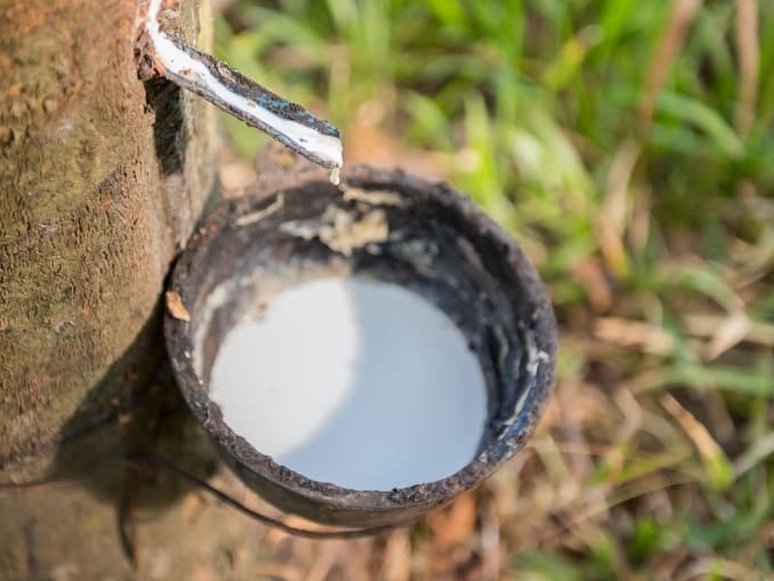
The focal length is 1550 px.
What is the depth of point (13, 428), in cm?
50.8
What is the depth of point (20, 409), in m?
0.50
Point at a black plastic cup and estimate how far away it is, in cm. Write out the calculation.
Location: (378, 251)
Edges: (174, 268), (555, 360)
Apparent size = √((555 − 174)² + (360 − 268)²) = 392 px
True size ≈ 13.8 cm
Distance from the camera = focal length × true size / apparent size = 1550 × 13.8 / 392 = 54.6 cm
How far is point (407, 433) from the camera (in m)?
0.55
